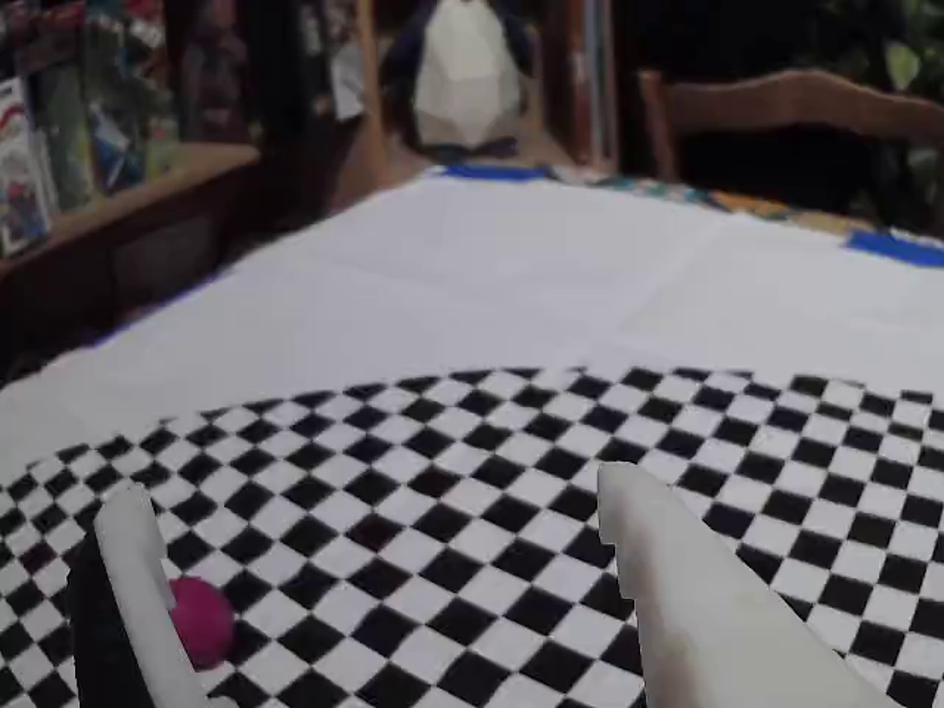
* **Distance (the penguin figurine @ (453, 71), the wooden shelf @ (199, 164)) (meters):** 0.449
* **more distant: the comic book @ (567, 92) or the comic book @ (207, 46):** comic book @ (567, 92)
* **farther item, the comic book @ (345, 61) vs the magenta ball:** comic book
